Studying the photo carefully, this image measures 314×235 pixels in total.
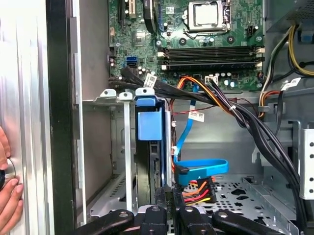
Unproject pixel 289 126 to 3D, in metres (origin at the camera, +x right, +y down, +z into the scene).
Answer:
(0.211, 0.010, 0.304)

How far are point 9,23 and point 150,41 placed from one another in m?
0.265

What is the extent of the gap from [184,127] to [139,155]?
16.0 cm

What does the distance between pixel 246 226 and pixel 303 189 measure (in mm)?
103

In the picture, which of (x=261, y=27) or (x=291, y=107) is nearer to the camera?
(x=291, y=107)

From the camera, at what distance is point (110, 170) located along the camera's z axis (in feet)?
1.035

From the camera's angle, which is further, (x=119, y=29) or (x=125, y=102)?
(x=119, y=29)

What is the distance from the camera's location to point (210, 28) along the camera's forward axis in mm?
301

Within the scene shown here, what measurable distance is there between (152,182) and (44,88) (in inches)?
11.17

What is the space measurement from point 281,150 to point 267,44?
0.616 ft

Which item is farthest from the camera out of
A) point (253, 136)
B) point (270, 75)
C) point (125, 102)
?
point (270, 75)

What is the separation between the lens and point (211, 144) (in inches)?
12.96

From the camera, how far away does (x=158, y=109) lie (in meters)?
0.188

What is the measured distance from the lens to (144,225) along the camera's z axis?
0.328ft

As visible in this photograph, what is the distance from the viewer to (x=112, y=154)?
0.334 metres

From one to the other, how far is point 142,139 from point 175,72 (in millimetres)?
166

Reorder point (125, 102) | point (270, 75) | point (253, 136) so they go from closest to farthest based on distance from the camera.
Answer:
point (125, 102)
point (253, 136)
point (270, 75)

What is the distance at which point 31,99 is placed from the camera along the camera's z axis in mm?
352

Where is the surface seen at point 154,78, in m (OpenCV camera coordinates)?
(-0.002, -0.052, 0.240)

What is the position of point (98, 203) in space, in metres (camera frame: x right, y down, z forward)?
(-0.064, 0.092, 0.213)

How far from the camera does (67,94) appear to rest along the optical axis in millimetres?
164

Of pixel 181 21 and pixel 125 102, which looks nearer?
pixel 125 102

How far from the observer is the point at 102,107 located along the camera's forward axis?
0.293m
